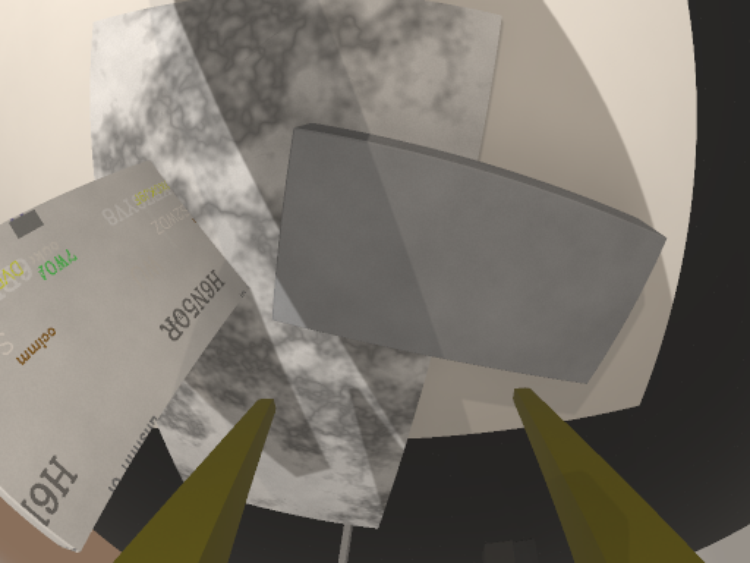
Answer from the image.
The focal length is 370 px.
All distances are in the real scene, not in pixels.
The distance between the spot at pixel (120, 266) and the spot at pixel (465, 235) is 147 millimeters.
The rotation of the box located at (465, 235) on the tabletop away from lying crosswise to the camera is 12 degrees.
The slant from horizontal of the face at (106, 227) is 90 degrees.
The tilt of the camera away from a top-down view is 28 degrees.
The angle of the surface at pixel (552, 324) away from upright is 90 degrees.
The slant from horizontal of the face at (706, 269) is 0 degrees.
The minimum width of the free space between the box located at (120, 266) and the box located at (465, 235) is 24 millimeters.
